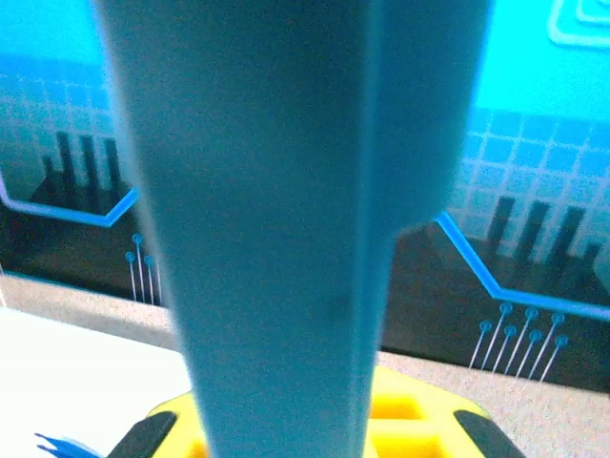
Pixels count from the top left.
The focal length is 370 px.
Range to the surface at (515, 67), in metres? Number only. 0.423
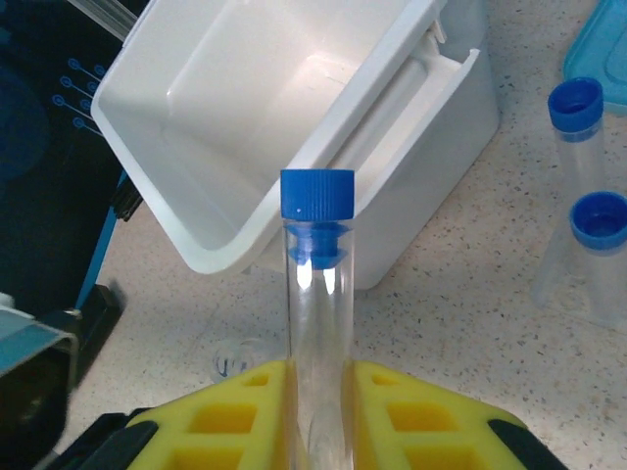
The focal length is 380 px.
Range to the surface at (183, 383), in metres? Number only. 0.425
